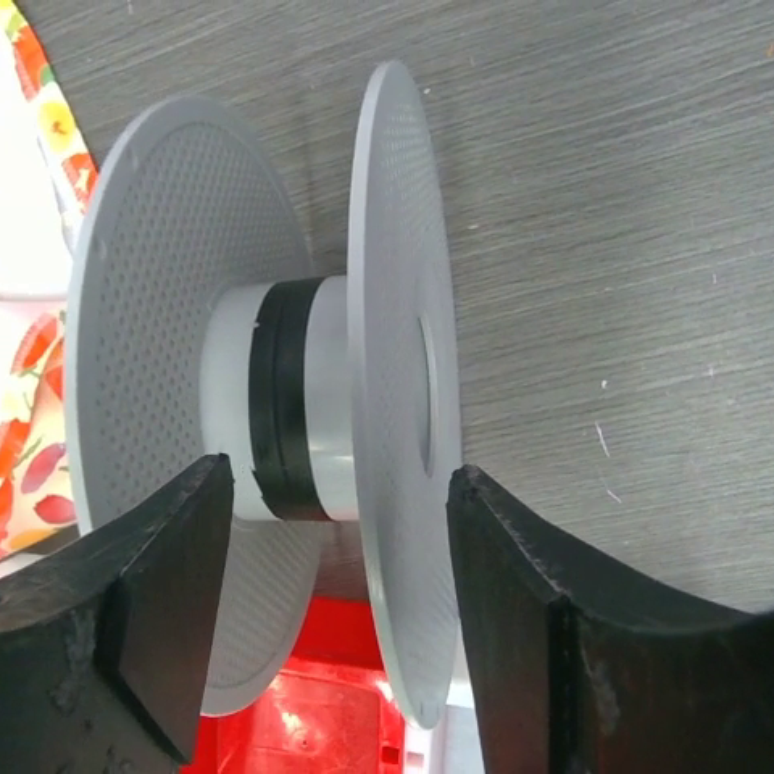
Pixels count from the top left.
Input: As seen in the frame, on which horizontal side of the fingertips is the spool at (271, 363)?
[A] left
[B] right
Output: [A]
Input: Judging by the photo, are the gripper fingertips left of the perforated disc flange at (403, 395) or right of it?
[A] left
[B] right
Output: [A]
